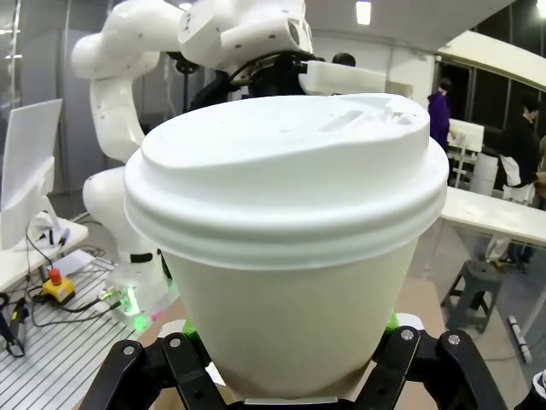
I'd like to know which is nearer the camera: the spot at (84, 102) or the spot at (29, 251). Answer in a sentence. The spot at (29, 251) is closer.
What's the z-distance of the spot at (413, 98) from the camera? Tell me briefly. 5.42 m from the camera.
Which one's nearer, the spot at (466, 82) or the spot at (86, 84)? Tell me briefly. Looks like the spot at (86, 84).
Distance of the spot at (440, 134) relative to the spot at (84, 102)? Tell me briefly. Approximately 4.52 m.
What depth does the camera see the spot at (440, 134) at? Tell me briefly. Close to 3.45 m.
